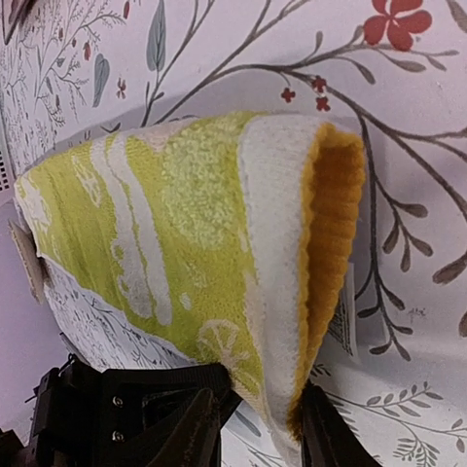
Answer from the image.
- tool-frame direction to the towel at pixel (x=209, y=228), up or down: up
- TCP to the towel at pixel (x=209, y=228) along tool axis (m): 0.028
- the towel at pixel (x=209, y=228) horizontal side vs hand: left
